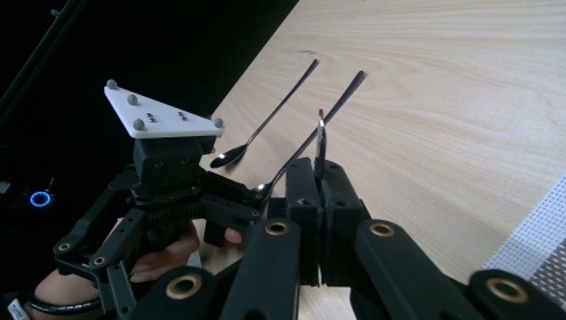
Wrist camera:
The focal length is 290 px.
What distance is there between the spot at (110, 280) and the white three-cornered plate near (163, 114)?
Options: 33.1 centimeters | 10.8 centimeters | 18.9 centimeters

10.8 centimeters

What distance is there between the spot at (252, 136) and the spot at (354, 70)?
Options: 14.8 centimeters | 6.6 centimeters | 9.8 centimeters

14.8 centimeters

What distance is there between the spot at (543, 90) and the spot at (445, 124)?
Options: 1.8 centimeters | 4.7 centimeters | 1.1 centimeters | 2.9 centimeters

4.7 centimeters

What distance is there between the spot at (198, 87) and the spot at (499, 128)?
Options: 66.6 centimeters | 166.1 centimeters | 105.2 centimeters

105.2 centimeters

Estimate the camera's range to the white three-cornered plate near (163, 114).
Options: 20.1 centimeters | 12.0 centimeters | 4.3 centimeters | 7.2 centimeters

20.1 centimeters

